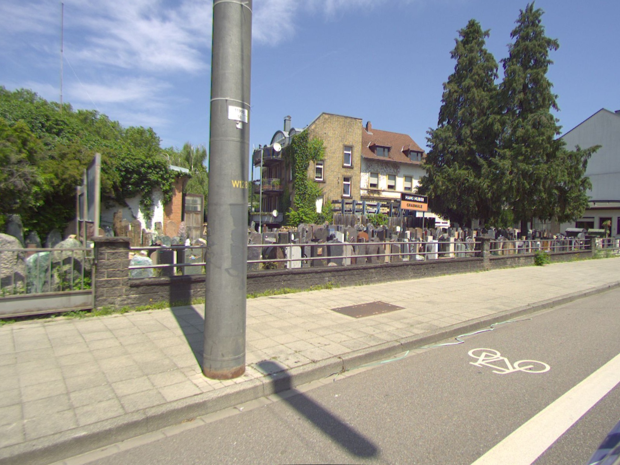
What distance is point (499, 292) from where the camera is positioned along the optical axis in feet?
27.3

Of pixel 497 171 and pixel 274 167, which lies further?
pixel 274 167

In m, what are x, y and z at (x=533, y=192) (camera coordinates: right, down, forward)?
(14.44, -2.48, 24.25)

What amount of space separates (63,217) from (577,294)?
15980 mm

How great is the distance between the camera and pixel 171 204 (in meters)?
17.7

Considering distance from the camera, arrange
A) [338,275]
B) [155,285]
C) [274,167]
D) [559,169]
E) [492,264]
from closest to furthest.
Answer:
[155,285] < [338,275] < [492,264] < [559,169] < [274,167]

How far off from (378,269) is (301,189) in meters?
29.0

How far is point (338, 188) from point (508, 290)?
1227 inches

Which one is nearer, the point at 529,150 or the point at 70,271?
the point at 70,271

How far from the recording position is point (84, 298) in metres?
5.44

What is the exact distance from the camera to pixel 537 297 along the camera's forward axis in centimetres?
788

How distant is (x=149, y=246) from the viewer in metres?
5.90

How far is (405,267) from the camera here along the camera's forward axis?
9593 millimetres

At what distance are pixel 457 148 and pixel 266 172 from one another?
2594 cm

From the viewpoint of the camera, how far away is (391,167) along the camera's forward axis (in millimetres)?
41706

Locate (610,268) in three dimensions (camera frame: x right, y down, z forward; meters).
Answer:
(11.27, 1.30, 14.01)

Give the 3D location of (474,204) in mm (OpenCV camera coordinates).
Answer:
(11224, -1862, 25713)

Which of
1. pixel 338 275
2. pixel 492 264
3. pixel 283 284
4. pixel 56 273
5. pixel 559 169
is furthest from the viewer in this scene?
pixel 559 169

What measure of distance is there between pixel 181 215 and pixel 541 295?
17.1 m

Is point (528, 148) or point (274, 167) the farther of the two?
point (274, 167)

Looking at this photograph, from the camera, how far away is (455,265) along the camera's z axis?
10962mm

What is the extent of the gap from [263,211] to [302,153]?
13.5 m

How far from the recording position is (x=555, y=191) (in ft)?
73.9
